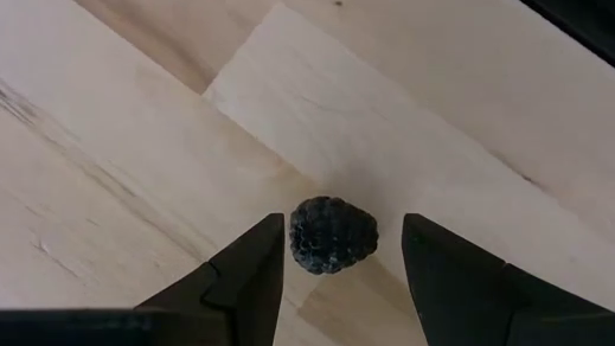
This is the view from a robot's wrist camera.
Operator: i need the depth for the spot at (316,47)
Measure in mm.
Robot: 130 millimeters
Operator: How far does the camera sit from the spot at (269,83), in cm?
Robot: 13.0 centimeters
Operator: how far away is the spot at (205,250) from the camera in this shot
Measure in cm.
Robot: 12.8 centimeters
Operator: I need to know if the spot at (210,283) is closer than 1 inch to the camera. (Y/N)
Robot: N
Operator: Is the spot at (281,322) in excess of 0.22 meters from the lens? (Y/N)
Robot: N
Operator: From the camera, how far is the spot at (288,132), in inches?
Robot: 5.1 inches
